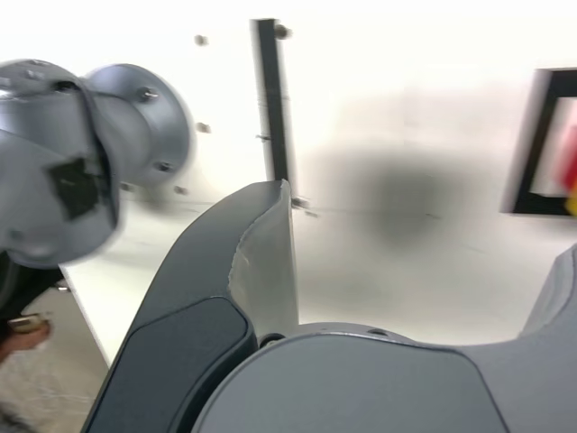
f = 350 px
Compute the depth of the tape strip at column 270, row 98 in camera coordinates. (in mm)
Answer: It's roughly 273 millimetres from the lens.
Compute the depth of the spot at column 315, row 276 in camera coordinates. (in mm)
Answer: It's roughly 353 millimetres from the lens.
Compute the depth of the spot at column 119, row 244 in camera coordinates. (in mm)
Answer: It's roughly 391 millimetres from the lens.
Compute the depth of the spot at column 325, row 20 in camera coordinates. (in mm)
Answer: It's roughly 238 millimetres from the lens.
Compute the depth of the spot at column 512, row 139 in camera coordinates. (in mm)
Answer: It's roughly 250 millimetres from the lens.
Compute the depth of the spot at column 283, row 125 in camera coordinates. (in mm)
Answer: It's roughly 282 millimetres from the lens.
